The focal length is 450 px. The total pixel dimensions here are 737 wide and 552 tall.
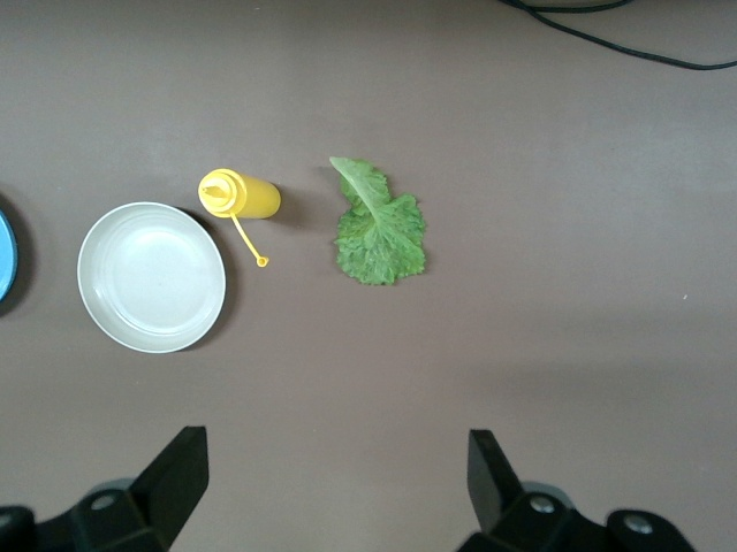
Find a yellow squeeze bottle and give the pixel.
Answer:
[240,196]

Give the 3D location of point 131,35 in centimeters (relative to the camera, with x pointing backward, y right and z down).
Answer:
(-55.6, -30.2, -30.7)

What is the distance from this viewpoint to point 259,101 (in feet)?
1.823

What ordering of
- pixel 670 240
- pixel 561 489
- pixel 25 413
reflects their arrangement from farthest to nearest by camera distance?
pixel 25 413, pixel 561 489, pixel 670 240

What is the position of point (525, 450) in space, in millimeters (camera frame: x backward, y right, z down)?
(-592, 206, 230)

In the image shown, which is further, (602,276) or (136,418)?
(136,418)

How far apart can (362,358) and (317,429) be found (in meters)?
0.120

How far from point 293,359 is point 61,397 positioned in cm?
34.4

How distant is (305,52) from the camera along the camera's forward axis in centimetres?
54.4

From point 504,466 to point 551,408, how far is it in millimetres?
514

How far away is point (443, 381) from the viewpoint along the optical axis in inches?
23.10

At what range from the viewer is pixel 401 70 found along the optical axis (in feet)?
1.769

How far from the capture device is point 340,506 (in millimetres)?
622

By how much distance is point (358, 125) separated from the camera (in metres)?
0.552

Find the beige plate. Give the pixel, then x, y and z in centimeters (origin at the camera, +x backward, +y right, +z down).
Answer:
(151, 278), at (-59.1, -29.3, 0.1)

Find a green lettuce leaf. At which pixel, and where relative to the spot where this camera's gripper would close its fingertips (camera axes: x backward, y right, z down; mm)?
(379, 228), offset (-381, 20, -120)

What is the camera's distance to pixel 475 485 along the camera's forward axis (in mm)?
139

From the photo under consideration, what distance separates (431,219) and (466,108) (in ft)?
0.459

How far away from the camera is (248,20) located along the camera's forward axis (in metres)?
0.544

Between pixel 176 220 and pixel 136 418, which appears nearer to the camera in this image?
pixel 176 220
